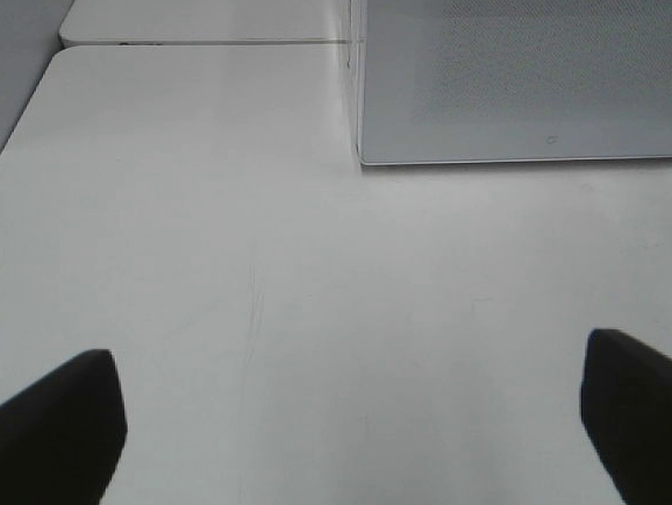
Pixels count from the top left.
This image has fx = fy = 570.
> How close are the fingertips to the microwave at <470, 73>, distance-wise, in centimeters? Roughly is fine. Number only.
40
